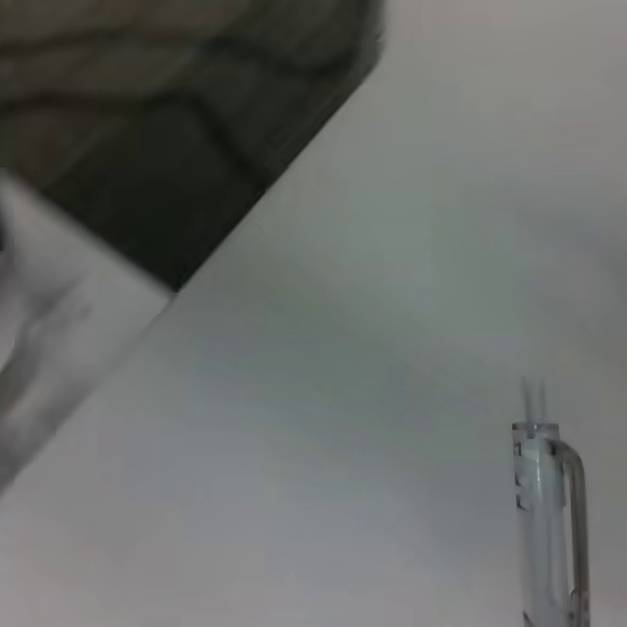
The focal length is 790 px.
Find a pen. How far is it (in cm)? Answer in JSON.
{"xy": [545, 523], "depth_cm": 30.8}
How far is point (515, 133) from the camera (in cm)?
38.5
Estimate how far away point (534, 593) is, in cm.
29.7
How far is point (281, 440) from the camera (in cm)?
30.1
